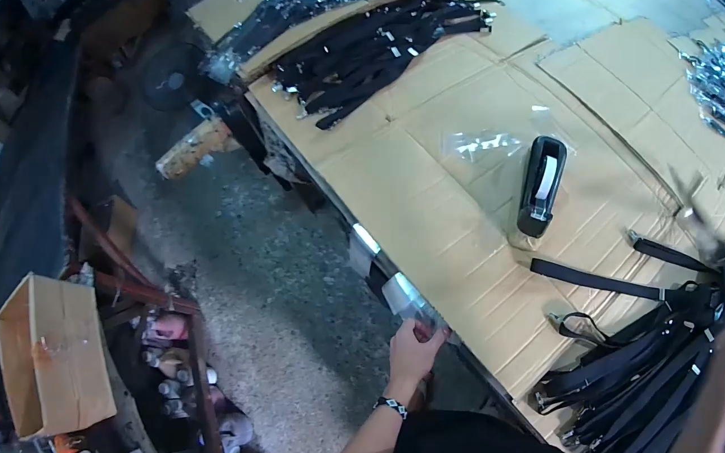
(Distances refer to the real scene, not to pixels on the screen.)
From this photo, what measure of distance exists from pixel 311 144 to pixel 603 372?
2.495ft

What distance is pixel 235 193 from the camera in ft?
5.592

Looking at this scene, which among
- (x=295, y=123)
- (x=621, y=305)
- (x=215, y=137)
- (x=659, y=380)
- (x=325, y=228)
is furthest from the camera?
(x=325, y=228)

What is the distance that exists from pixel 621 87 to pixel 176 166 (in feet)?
4.343

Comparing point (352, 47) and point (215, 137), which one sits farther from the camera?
point (215, 137)

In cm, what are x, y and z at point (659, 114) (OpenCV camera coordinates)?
(79.6, -35.7, 66.7)

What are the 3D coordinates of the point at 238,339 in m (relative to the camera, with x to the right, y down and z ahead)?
(-0.578, 0.481, 1.438)

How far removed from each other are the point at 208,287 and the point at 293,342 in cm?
53.5

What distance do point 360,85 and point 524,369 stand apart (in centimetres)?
71.9

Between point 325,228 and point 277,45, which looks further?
point 325,228

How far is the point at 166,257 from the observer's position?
5.474ft

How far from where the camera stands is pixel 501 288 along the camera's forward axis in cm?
57.1

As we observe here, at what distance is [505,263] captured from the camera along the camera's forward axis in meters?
0.590

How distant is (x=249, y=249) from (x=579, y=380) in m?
1.458

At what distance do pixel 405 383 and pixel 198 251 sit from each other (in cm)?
150.6

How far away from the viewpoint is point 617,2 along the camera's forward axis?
86.1 centimetres

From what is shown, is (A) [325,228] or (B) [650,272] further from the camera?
(A) [325,228]

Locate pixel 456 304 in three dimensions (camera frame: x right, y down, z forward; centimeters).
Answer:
(16.0, 13.4, 57.1)

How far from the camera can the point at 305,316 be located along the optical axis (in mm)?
1426

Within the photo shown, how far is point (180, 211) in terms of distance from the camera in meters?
1.754

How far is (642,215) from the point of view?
580 mm

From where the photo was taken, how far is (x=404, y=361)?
505 mm

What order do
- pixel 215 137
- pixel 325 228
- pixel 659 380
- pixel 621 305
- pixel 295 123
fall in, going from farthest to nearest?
pixel 325 228
pixel 215 137
pixel 295 123
pixel 621 305
pixel 659 380
